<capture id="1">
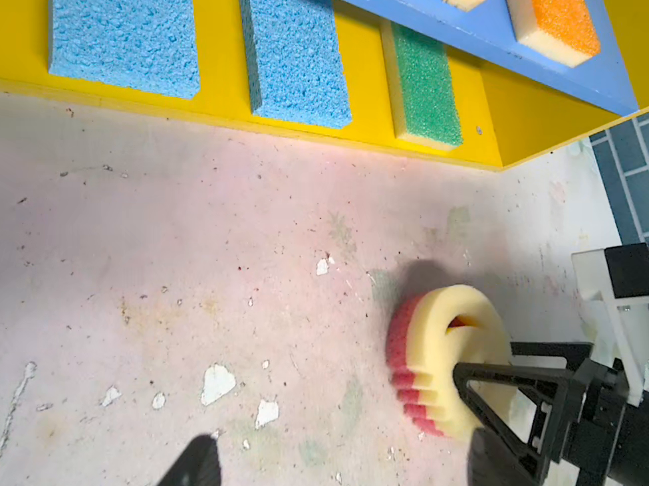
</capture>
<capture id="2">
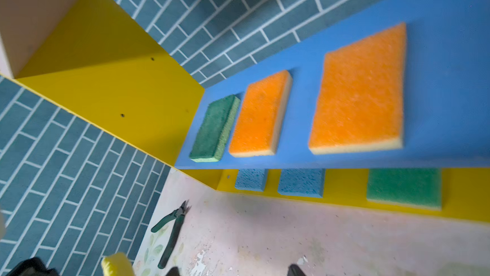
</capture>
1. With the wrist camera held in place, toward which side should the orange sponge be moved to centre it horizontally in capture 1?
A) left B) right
A
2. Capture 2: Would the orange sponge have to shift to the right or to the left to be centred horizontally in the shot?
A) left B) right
A
